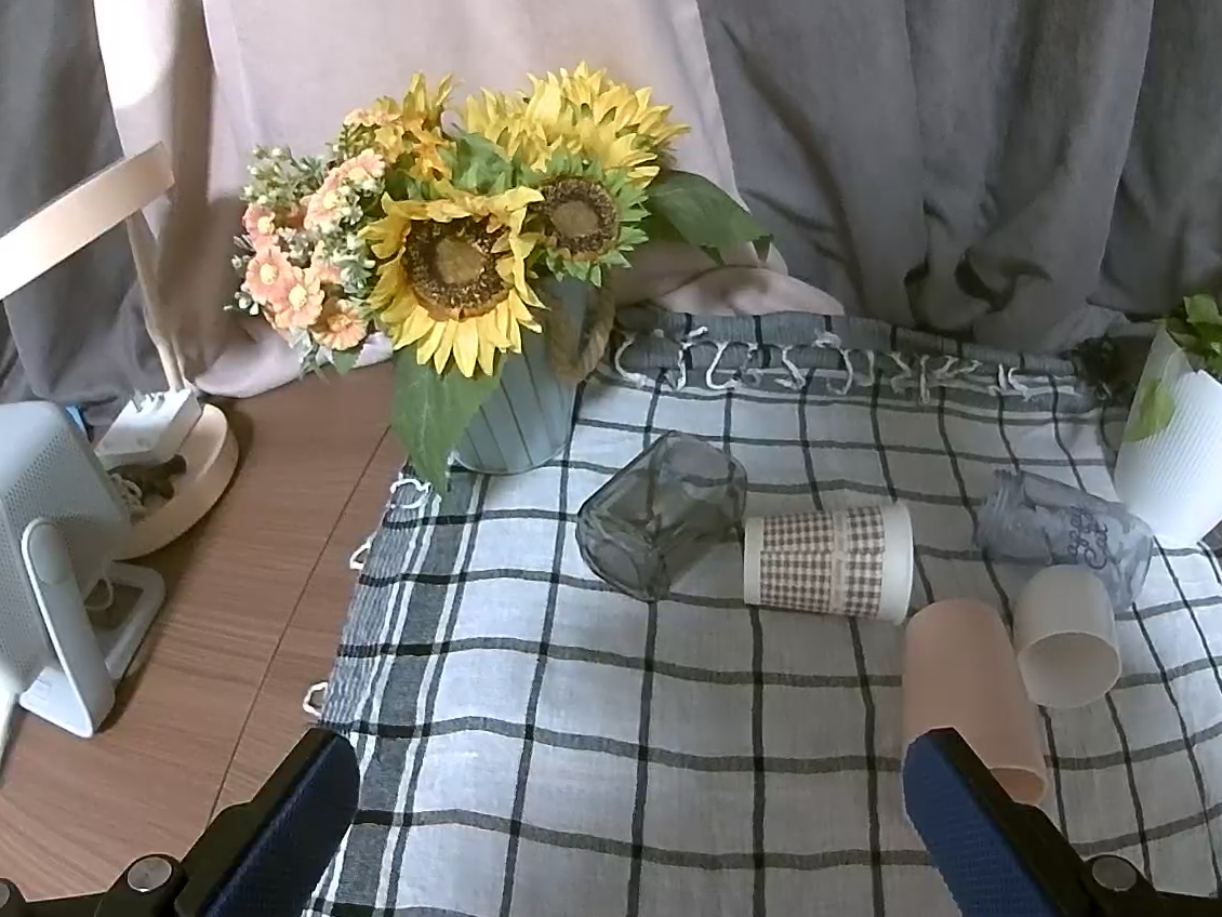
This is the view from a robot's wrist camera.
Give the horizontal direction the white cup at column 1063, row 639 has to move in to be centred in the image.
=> left
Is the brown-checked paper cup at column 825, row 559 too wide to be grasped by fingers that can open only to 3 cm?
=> Yep
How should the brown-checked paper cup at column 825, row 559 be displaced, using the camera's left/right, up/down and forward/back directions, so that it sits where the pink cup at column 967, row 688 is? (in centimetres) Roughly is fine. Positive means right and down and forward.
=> (5, 6, -7)
